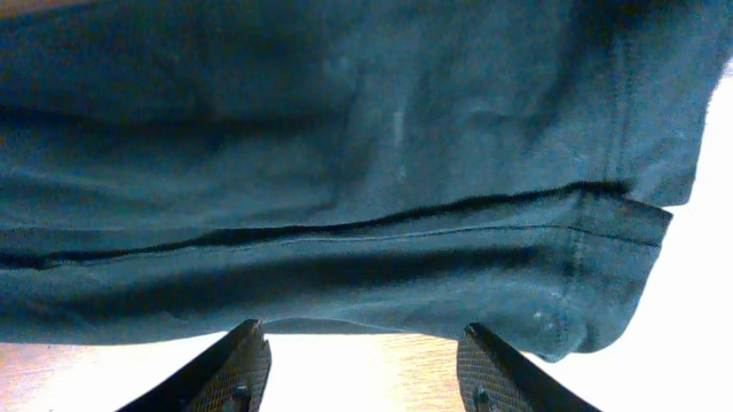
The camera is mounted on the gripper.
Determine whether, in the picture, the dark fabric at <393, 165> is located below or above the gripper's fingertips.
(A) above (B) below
(A)
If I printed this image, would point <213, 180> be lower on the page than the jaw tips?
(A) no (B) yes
(A)
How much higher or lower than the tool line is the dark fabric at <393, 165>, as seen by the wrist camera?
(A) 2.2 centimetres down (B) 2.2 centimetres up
(B)
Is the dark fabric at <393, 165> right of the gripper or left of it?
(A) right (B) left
(A)
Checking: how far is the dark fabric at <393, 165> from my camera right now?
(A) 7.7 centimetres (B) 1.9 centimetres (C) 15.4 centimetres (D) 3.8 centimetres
(C)
